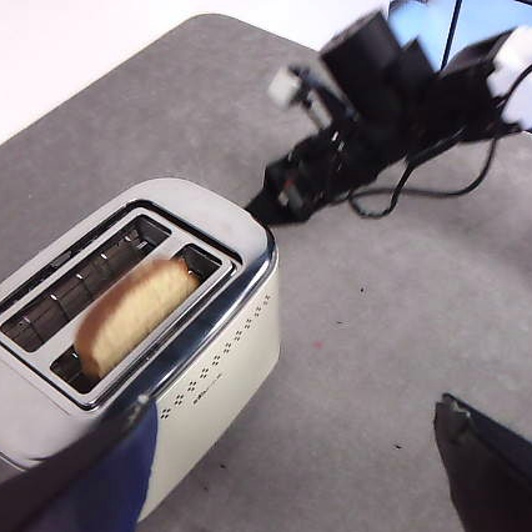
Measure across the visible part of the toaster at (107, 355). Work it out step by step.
True span ≈ 25.0 cm
Edge pixels: (11, 463), (241, 208)
Apparent span = sqrt((241 - 11)^2 + (463 - 208)^2) = 343 px
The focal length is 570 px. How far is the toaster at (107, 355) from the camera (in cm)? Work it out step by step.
Distance from the camera = focal length * true span / apparent span = 570 * 25.0 / 343 = 41.5 cm
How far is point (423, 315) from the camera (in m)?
0.63
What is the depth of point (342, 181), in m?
0.61
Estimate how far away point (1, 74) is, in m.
0.73
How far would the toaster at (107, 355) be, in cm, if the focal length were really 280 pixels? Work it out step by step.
Distance from the camera = focal length * true span / apparent span = 280 * 25.0 / 343 = 20.4 cm
